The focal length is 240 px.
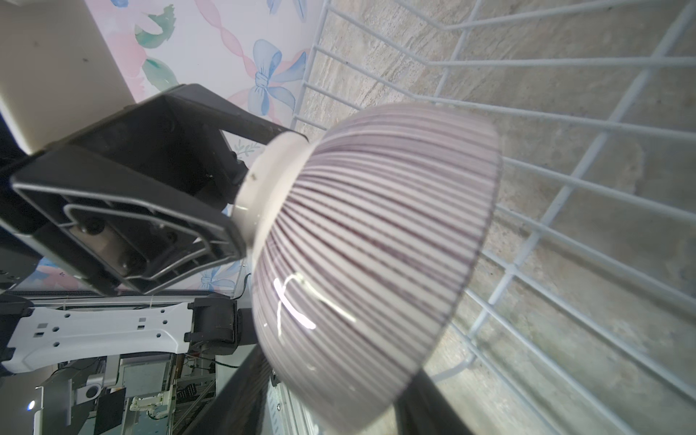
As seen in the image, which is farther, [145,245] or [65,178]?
[145,245]

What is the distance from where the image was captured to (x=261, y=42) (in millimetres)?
515

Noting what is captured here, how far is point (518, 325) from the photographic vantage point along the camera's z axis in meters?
0.149

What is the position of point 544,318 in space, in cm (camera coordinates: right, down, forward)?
(12.4, 5.4, 14.0)

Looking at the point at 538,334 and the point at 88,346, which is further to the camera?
the point at 88,346

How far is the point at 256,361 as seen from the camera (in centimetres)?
8.3

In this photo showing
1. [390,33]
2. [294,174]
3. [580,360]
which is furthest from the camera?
[390,33]

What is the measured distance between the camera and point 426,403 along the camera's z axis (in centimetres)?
6.4

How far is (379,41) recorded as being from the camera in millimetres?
311

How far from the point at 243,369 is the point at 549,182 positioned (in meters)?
0.185

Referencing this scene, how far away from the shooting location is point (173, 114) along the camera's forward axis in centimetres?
13.0

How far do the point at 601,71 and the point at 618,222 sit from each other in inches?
3.07

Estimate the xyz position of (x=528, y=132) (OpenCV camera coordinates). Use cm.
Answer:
(13.0, -5.2, 15.8)

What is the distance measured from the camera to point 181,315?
0.383 meters

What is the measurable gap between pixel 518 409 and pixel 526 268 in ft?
0.257

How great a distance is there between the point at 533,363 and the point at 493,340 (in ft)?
0.072

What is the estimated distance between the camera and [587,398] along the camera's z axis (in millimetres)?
120
